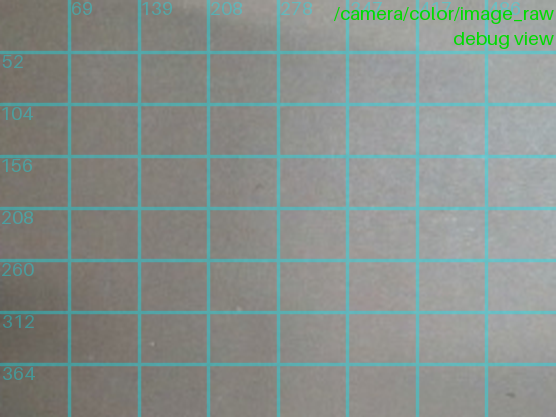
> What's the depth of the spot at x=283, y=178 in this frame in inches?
11.2 inches
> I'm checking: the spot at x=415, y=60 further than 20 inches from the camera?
No
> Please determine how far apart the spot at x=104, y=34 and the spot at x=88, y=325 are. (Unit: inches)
3.8 inches
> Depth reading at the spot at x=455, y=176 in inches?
11.5 inches
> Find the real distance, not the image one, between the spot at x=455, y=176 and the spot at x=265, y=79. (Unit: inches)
2.9 inches
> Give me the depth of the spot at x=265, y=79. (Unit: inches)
11.2 inches
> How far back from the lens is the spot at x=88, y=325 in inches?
10.8 inches
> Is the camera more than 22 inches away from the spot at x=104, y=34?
No
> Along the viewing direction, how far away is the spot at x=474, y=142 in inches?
11.5 inches
